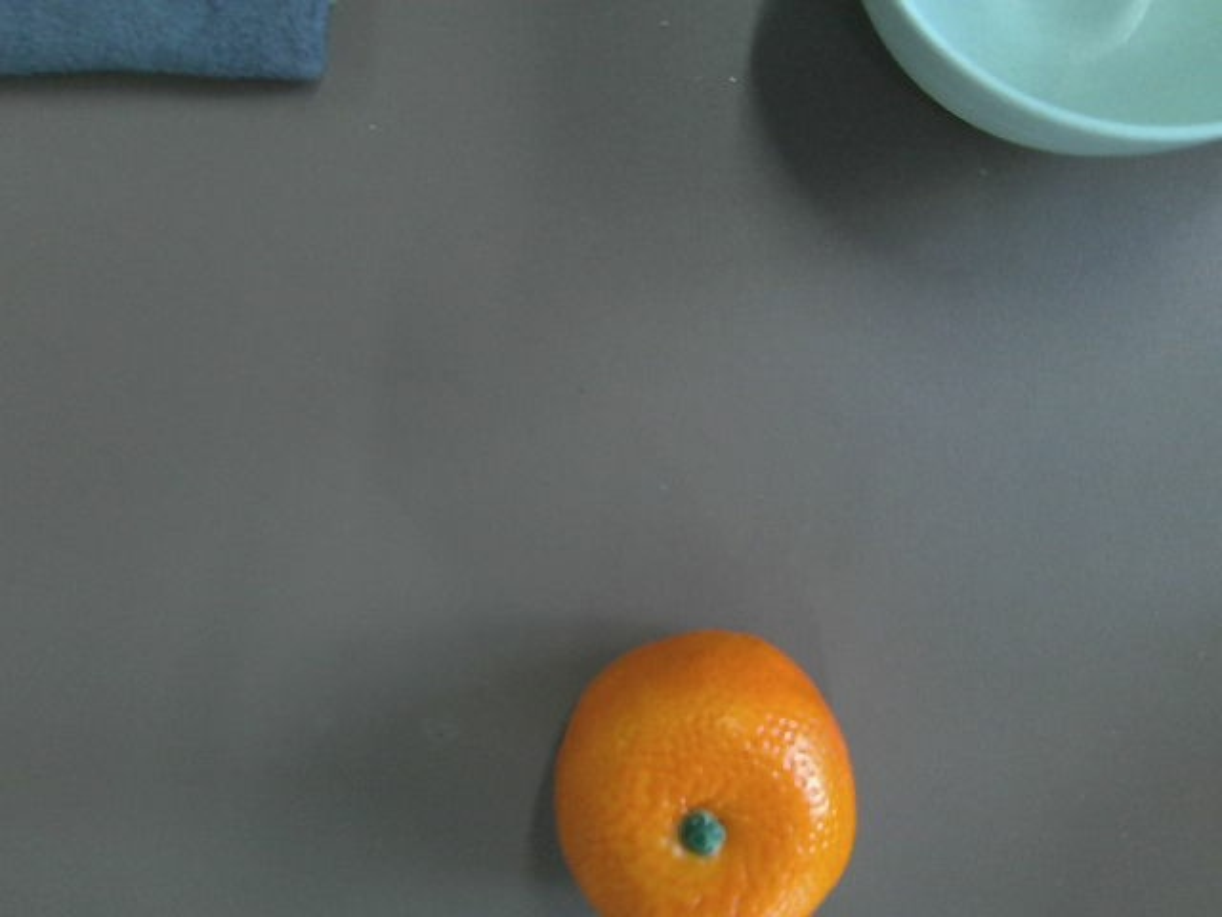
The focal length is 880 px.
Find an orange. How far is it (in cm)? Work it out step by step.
Location: (707, 801)
Edges: (556, 773), (850, 773)
Span in pixels = 850 - 556 = 294 px
Real span ≈ 6.6 cm
Distance = focal length * real span / span in pixels = 880 * 6.6 / 294 = 19.8 cm
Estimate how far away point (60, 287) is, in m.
0.254
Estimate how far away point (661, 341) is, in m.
0.244
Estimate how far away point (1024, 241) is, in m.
0.240
